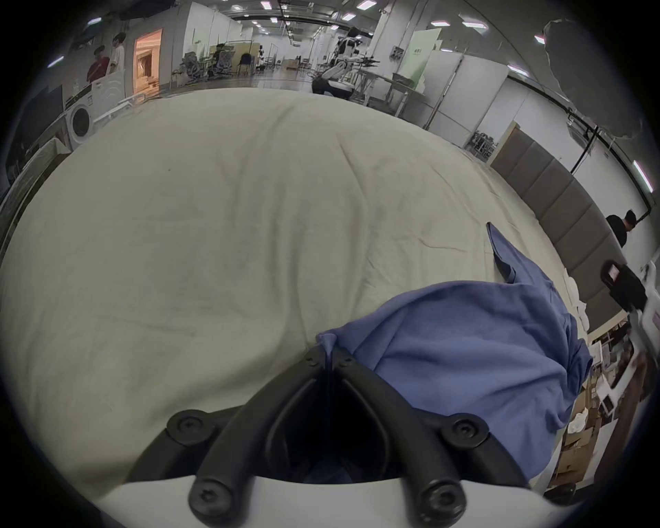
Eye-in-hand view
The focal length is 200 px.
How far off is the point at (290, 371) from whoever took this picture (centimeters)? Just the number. 8.0
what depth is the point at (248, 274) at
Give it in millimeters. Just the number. 105
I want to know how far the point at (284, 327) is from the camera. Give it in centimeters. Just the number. 9.8
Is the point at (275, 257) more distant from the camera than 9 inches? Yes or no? No
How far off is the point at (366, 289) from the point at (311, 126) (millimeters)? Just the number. 311
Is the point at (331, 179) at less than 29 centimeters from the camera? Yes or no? Yes
